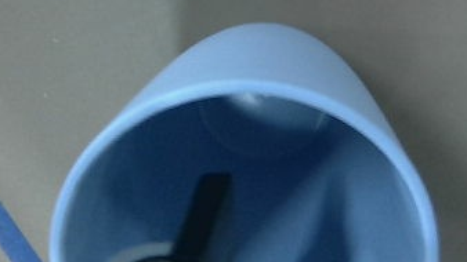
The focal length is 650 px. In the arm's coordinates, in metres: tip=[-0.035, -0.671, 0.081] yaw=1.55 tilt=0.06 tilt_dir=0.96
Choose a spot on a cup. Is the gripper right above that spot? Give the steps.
Cup: pixel (259, 105)
Where the gripper would land: (346, 97)
Offset right in the picture ≈ -0.032 m
Offset up in the picture ≈ -0.002 m
Picture right, in the arm's axes = (cos(yaw), sin(yaw)) = (cos(1.55), sin(1.55)) = (0.021, 1.000)
Picture up, in the arm's axes = (-sin(yaw), cos(yaw)) = (-1.000, 0.021)
Move = offset right × picture right + offset up × picture up = -0.032 × (0.021, 1.000) + (-0.002) × (-1.000, 0.021) = (0.001, -0.032) m
New position = tip + move = (-0.035, -0.671) + (0.001, -0.032) = (-0.034, -0.703) m
Distance to move = √(0.001² + (-0.032)²) = 0.032 m
Lined up (within 0.02 m)? 0.032 ≥ 0.02, so no
